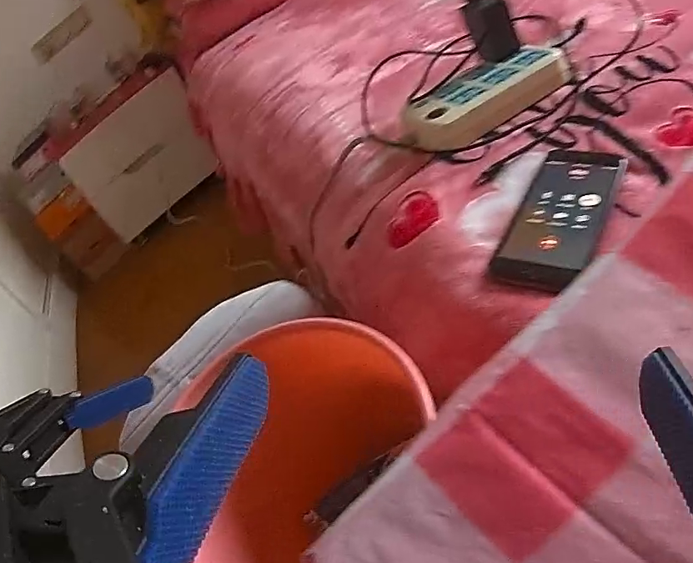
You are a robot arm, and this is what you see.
What distance is the surface at [440, 112] from the camera at? Answer: about 45.5 cm
Please report the distance between the lens and the surface at [632, 477]. Answer: about 13.3 cm
Of the surface at [63, 138] and the surface at [387, 391], which lies nearer to the camera? Answer: the surface at [387, 391]
